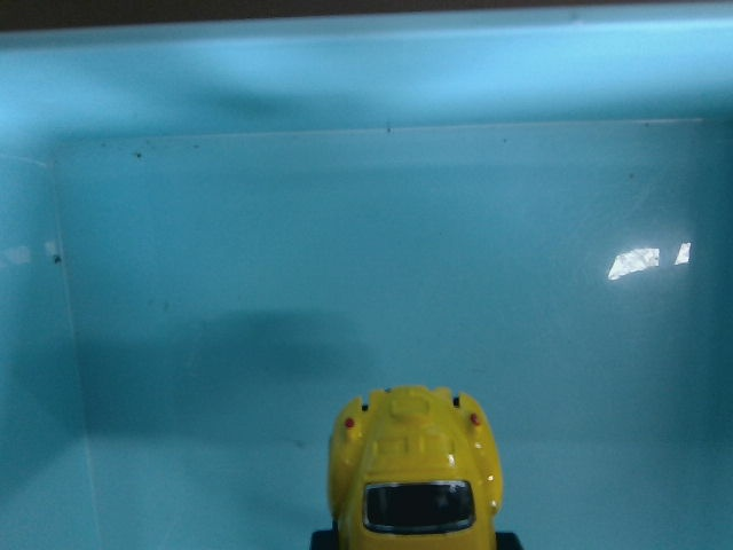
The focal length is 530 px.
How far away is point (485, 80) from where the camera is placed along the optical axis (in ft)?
0.462

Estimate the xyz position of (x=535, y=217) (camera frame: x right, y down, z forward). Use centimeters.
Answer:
(6.5, -2.2, 20.6)

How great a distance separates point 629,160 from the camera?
20.2 cm

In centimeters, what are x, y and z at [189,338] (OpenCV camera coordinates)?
(-7.4, 2.7, 21.9)

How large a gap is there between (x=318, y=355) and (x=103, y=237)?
0.099 meters

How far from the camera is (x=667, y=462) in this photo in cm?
21.8

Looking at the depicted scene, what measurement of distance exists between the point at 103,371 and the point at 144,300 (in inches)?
1.43

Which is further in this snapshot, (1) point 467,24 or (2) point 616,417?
(2) point 616,417

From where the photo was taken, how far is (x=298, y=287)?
0.214 metres

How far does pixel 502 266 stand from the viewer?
209mm

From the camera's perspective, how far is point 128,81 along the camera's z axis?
5.15 inches

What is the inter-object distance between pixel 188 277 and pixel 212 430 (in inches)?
2.59

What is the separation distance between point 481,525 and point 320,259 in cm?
11.9

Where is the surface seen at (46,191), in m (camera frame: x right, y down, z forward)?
(-0.126, -0.032, 0.208)

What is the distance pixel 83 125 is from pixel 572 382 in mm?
207

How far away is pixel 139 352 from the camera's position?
0.220m

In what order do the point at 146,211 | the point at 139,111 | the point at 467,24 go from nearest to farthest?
the point at 467,24
the point at 139,111
the point at 146,211

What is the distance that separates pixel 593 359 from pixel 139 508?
20.4 centimetres

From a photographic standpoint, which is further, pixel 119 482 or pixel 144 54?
pixel 119 482

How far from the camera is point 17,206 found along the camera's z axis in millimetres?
194

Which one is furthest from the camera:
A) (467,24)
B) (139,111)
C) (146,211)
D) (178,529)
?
(178,529)

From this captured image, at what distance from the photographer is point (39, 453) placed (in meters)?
0.204

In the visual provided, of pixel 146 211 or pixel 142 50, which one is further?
pixel 146 211
